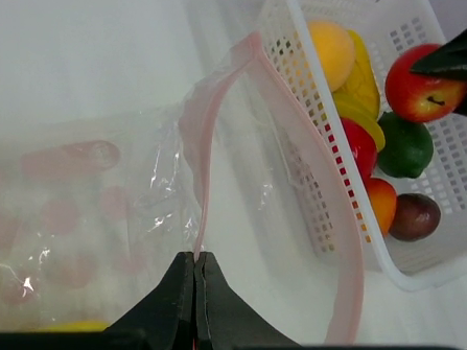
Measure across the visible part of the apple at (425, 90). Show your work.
Actual size: about 7.7 cm
Opposite edges: (400, 57), (444, 116)
Size in the image = sqrt((444 - 400)^2 + (116 - 57)^2) = 74 px
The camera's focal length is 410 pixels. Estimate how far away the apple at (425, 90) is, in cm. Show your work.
Distance = focal length * actual size / size in the image = 410 * 7.7 / 74 = 42.7 cm
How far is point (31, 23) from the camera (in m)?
0.345
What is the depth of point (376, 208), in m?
0.423
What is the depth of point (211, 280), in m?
0.115
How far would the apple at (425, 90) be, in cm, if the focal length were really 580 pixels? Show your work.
Distance = focal length * actual size / size in the image = 580 * 7.7 / 74 = 60.4 cm
